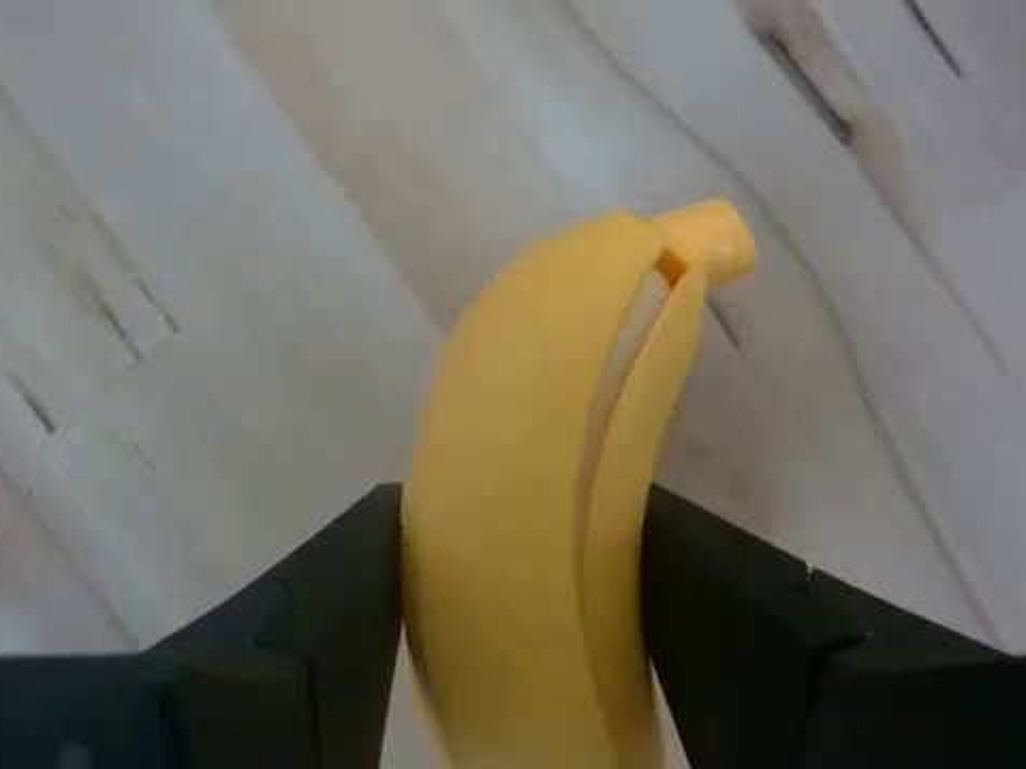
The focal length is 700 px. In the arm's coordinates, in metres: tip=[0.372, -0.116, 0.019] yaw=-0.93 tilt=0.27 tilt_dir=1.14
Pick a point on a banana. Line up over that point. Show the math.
Banana: pixel (533, 558)
Going straight down, the gripper lands at: (516, 506)
Offset right in the image ≈ 0.004 m
Offset up in the image ≈ 0.002 m
Image right, in the arm's axes = (cos(yaw), sin(yaw)) = (cos(-0.93), sin(-0.93)) = (0.598, -0.802)
Image up, in the arm's axes = (-sin(yaw), cos(yaw)) = (0.802, 0.598)
Move = offset right · image right + offset up · image up = 0.004 · (0.598, -0.802) + 0.002 · (0.802, 0.598) = (0.004, -0.002) m
Goal = tip + move = (0.372, -0.116) + (0.004, -0.002) = (0.376, -0.118) m
Distance to move = √(0.004² + (-0.002)²) = 0.004 m
Lined up before the move (within 0.02 m)? 0.004 < 0.02, so yes
